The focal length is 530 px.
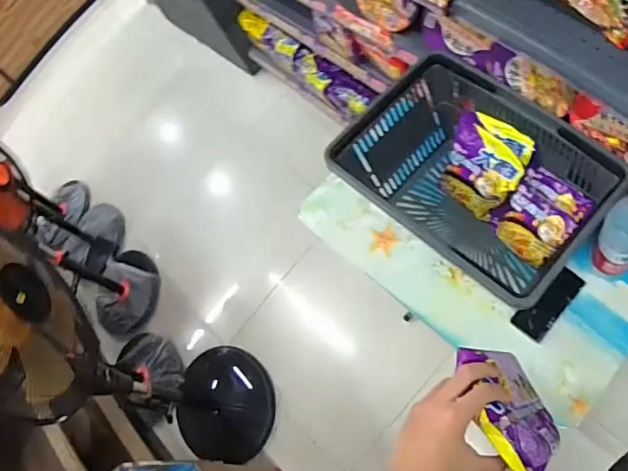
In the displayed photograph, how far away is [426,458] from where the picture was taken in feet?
1.50

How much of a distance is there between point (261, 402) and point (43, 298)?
0.90 m

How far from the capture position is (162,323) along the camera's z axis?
6.085 ft

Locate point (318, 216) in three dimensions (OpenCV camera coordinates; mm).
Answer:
(10, -41, 1204)

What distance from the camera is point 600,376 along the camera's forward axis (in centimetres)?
85.1

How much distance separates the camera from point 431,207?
1114mm

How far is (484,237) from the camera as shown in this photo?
1.05 m

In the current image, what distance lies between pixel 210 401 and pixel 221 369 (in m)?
0.16

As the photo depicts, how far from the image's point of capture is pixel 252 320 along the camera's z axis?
186.7 cm

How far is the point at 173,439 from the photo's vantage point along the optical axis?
1.62 m

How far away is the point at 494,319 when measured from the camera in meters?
0.96

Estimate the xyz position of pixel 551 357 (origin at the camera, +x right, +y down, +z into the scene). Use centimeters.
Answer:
(44.3, 23.0, 91.0)

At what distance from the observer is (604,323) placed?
0.90 m

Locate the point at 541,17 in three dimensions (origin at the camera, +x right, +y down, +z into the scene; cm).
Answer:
(32.4, -35.8, 74.1)
